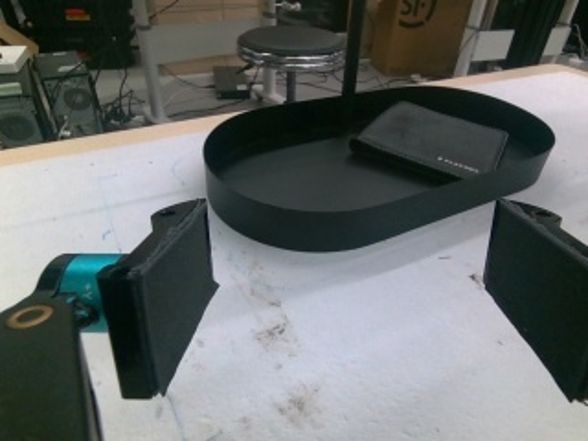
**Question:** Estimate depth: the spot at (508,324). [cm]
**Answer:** 20.0 cm

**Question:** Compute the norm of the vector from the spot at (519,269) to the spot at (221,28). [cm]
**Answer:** 185.7 cm

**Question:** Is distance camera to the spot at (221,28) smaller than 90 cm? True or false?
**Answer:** False

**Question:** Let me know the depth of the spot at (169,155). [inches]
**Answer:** 13.0 in

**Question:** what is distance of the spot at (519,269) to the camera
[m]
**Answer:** 0.091 m

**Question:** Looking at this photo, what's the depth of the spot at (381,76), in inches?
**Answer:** 94.6 in

